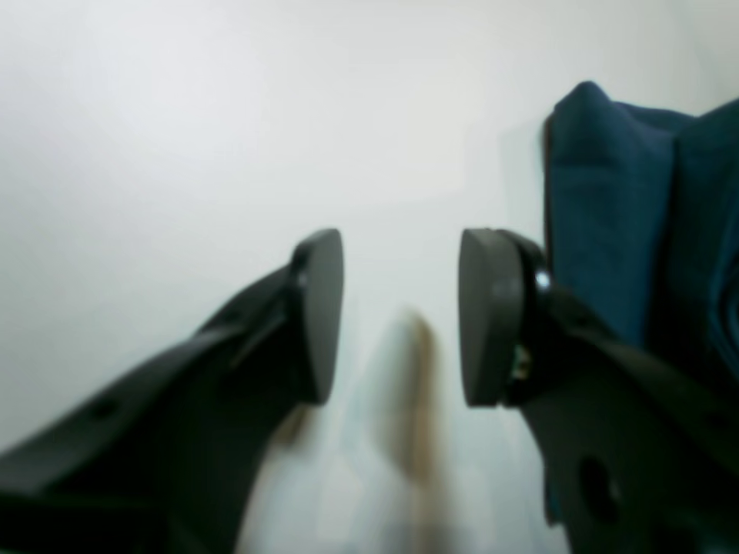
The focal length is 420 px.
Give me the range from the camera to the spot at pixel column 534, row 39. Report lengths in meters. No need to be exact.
0.17 m from the camera.
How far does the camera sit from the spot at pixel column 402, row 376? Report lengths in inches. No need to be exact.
Somewhere near 5 in.
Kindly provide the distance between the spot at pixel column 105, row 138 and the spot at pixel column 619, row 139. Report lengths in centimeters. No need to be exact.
approx 19 cm
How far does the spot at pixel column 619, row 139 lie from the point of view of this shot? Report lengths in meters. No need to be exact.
About 0.17 m.
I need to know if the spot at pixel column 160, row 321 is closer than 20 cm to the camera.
Yes
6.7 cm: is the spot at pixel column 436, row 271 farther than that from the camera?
Yes
